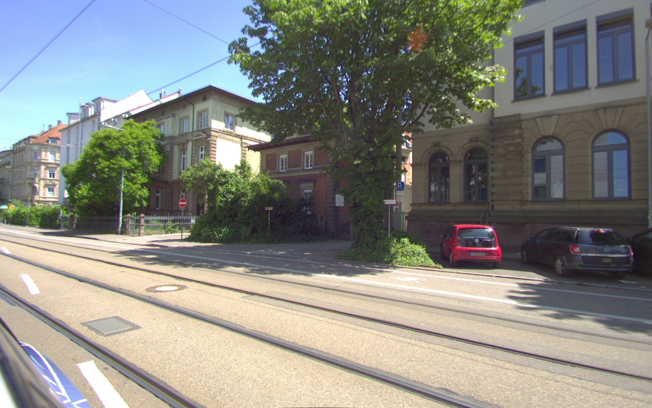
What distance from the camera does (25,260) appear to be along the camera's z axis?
1081 centimetres

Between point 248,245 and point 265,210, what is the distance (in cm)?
304

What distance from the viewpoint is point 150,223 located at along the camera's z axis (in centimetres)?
2976

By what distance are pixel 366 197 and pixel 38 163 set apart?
269ft

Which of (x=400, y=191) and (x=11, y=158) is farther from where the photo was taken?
(x=11, y=158)

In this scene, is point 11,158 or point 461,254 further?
point 11,158

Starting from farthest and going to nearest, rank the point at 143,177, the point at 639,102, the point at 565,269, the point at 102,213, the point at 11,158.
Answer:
the point at 11,158
the point at 102,213
the point at 143,177
the point at 639,102
the point at 565,269

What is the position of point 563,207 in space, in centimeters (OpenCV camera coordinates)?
(1074, 21, 1500)

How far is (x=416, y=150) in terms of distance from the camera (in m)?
20.1

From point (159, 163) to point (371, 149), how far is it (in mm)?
25242

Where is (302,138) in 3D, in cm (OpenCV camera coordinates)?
(-140, -459, 2510)

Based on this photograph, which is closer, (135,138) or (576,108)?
(576,108)

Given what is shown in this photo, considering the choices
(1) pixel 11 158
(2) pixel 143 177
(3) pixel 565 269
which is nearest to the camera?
(3) pixel 565 269

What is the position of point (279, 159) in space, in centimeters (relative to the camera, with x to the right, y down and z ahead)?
(-333, -337, 2716)

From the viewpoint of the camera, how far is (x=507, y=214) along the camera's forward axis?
16100mm

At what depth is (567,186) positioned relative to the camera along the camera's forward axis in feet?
49.4

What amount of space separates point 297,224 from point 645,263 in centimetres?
1593

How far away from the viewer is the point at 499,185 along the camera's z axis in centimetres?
1651

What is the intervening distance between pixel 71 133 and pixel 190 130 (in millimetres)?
34422

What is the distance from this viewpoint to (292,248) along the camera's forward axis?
1727 cm

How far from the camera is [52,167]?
70363 mm

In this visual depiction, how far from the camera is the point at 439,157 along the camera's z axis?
22.0 m

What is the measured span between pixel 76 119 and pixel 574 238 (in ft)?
230
